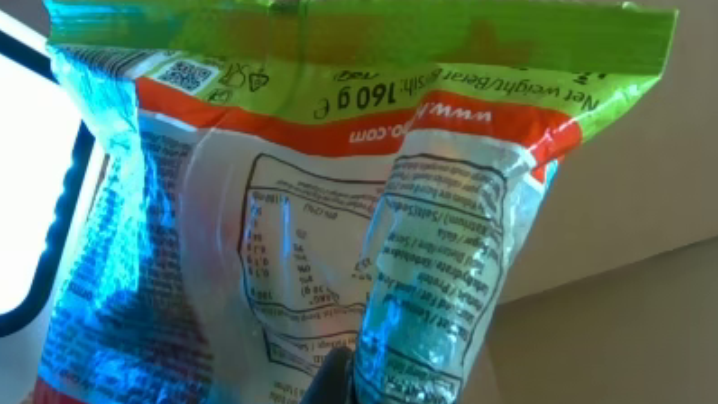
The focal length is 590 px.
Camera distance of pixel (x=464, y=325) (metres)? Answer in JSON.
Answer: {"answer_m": 0.079}
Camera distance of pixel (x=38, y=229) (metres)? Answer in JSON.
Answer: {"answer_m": 0.180}
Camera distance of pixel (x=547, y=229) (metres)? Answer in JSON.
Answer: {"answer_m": 0.604}
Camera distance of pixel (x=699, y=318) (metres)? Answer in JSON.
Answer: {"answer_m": 0.732}
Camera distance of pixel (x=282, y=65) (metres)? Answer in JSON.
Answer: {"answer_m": 0.119}
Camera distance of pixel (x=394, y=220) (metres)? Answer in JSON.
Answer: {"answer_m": 0.085}
